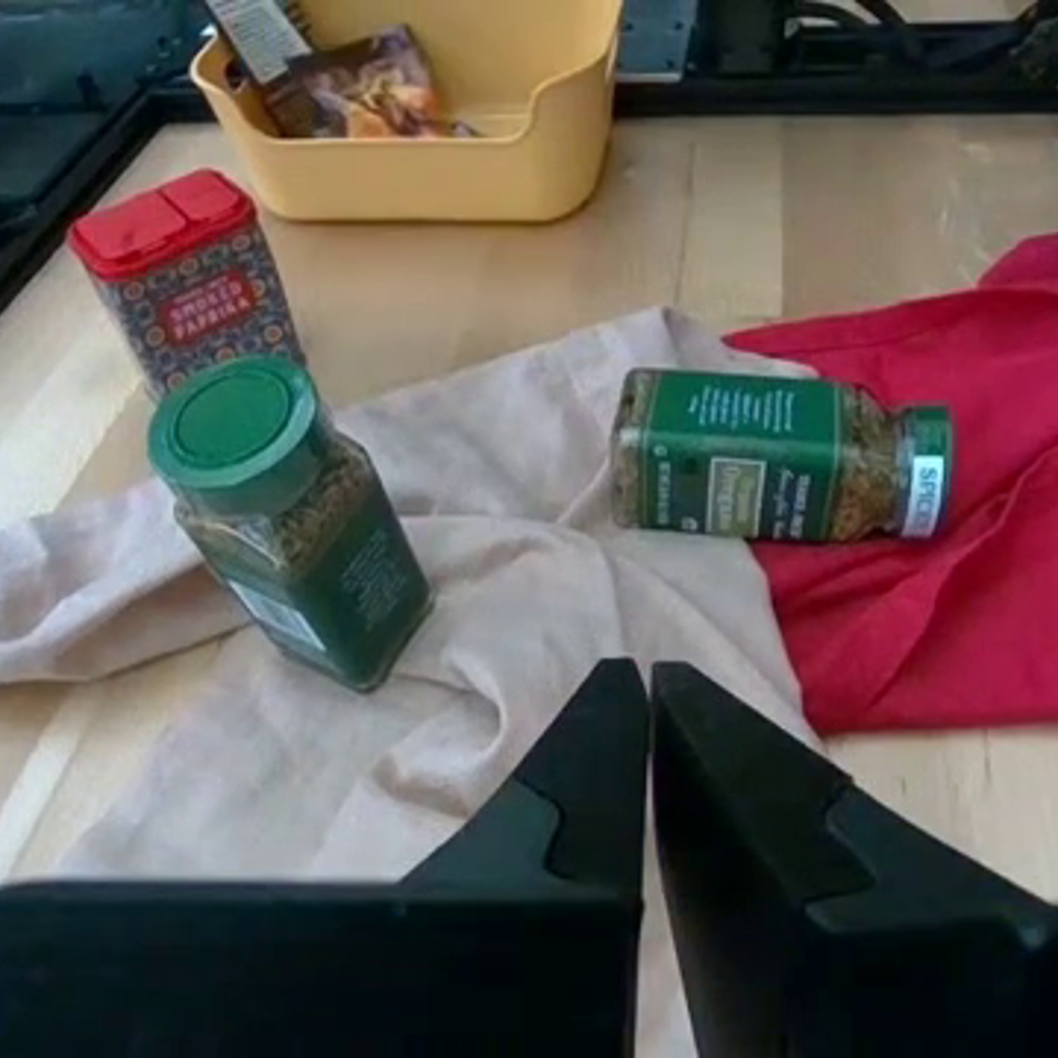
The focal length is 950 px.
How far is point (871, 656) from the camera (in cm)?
27.8
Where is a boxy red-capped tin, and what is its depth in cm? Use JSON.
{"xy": [174, 248], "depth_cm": 36.1}
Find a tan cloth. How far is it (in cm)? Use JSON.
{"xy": [310, 780], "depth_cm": 28.7}
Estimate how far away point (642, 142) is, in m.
0.539
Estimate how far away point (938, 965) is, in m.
0.043
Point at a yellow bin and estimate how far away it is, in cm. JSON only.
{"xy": [518, 57], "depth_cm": 55.0}
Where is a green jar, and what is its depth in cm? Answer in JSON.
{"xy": [283, 509], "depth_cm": 23.8}
